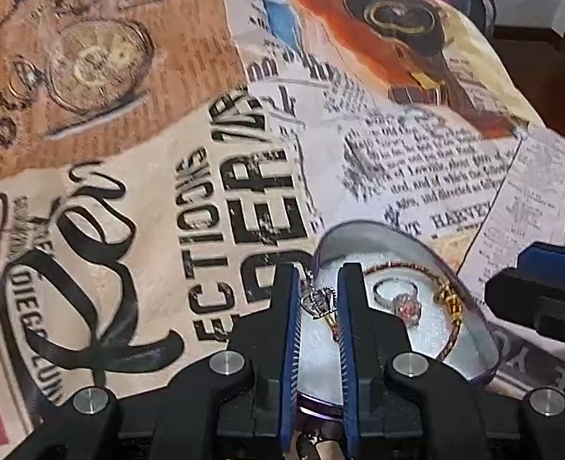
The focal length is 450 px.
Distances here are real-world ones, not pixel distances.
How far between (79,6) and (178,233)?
0.391m

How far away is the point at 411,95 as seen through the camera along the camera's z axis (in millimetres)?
504

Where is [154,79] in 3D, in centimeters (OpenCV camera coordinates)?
(-13.3, -14.9, 42.0)

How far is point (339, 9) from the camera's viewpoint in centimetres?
57.6

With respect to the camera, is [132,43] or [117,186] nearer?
[117,186]

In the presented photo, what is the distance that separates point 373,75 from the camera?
51.0 centimetres

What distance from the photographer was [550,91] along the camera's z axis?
153.6cm

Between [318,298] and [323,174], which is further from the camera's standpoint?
[323,174]

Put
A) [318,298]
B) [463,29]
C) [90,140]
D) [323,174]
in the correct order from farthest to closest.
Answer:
[463,29], [90,140], [323,174], [318,298]

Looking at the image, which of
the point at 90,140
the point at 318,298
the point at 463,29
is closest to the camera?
the point at 318,298

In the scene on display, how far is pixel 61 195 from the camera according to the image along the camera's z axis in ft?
1.095

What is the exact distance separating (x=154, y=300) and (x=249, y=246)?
0.058m

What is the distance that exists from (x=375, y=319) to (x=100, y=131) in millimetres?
377

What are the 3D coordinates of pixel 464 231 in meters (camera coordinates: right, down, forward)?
(0.107, 0.003, 0.248)

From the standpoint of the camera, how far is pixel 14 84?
39.2cm

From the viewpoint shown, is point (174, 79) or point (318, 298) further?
point (174, 79)

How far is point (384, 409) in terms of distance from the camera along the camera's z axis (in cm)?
7.6

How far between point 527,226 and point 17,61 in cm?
50.5

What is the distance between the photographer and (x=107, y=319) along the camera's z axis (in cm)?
19.9

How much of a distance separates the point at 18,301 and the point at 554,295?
0.239 meters

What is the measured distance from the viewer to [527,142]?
30.7cm

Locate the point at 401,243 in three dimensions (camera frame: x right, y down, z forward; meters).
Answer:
(0.057, 0.007, 0.208)

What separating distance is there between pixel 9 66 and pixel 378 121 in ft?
1.287
